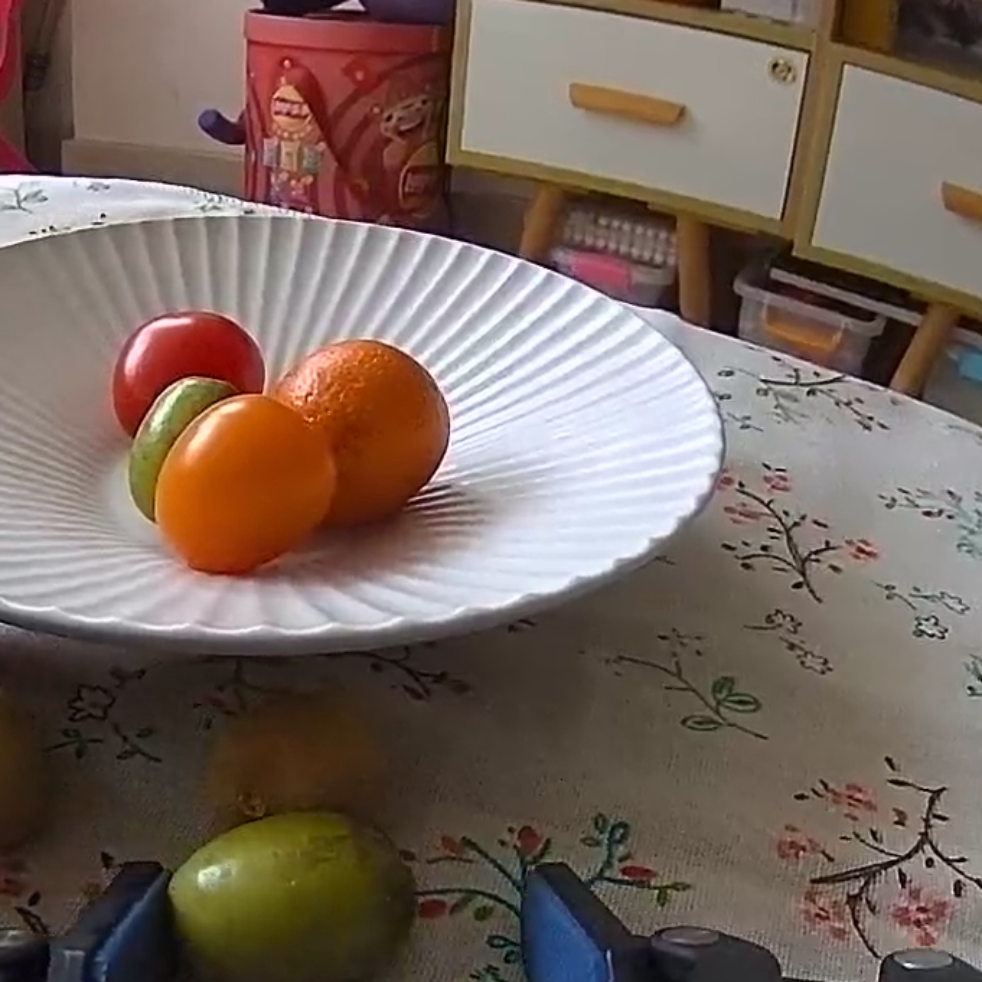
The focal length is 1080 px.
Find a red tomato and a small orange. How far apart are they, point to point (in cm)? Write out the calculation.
Red tomato: pixel (182, 345), depth ≈ 24.9 cm
Small orange: pixel (382, 417), depth ≈ 21.8 cm
Offset across the image ≈ 5.3 cm
Depth offset = 24.9 - 21.8 = 3.1 cm
Total distance = √(offset across the image² + depth offset²) = √(5.3² + 3.1²) = 6.1 cm
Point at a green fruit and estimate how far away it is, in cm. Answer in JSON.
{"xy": [294, 904], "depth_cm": 14.1}
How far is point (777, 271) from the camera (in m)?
1.047
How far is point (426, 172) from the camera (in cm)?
119.4
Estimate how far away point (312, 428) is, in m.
0.206
